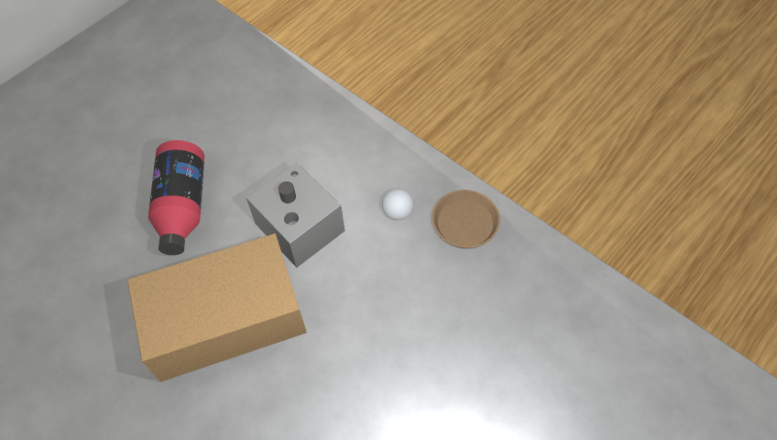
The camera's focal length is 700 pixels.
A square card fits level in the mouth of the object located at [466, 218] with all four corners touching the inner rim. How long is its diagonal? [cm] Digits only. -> 8.0
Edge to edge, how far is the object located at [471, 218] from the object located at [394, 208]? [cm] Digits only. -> 2.5
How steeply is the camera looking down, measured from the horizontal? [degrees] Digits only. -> 59
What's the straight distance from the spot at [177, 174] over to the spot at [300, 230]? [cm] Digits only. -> 17.8
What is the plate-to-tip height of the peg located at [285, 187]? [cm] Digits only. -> 1.9
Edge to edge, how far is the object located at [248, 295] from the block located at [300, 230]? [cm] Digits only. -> 0.5
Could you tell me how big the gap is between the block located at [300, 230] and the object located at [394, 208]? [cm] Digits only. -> 5.2
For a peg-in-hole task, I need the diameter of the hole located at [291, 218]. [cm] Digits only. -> 1.8
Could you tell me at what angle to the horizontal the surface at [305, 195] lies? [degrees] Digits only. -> 0
